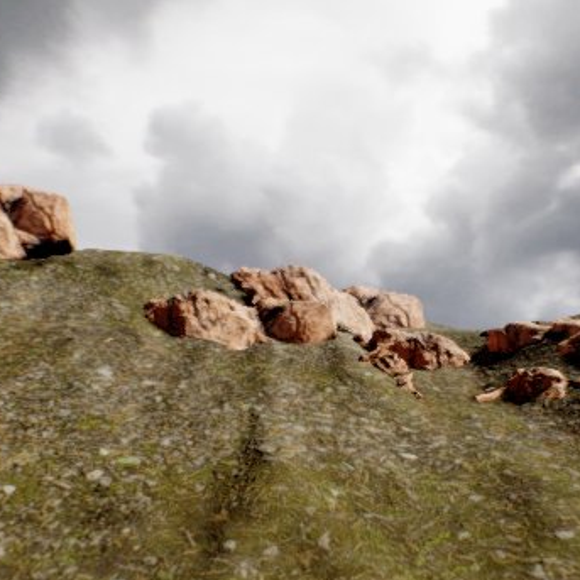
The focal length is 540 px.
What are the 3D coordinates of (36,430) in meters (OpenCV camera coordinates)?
(-21.33, 12.28, 47.48)

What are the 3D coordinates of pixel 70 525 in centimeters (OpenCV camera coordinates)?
(-1452, 1580, 3587)

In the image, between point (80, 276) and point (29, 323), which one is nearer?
point (29, 323)

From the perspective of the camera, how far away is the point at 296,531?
32.6 m

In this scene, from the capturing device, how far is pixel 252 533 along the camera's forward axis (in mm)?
32908

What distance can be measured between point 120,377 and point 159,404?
737 cm

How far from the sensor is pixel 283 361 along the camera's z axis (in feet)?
205

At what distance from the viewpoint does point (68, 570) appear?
3152 centimetres

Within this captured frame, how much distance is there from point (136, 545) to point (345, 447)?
18237 mm

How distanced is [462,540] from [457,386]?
29.5 meters

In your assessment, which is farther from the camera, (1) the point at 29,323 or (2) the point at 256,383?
(1) the point at 29,323

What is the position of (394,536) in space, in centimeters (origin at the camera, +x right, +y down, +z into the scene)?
(669, 1585, 3214)

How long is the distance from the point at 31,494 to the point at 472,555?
31021mm

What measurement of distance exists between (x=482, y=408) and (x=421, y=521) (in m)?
22.0

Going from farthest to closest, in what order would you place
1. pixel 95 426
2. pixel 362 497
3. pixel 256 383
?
pixel 256 383 > pixel 95 426 > pixel 362 497

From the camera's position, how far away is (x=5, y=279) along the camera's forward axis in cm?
7937

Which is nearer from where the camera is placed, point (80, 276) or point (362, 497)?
point (362, 497)

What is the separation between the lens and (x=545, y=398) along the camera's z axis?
51.7 meters

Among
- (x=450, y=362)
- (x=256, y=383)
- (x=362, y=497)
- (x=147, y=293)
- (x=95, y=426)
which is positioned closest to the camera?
(x=362, y=497)

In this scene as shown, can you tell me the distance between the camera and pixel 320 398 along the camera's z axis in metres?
53.3

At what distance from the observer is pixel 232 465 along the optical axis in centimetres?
4132

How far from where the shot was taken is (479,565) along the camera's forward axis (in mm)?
28654

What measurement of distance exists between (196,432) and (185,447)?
8.46 feet
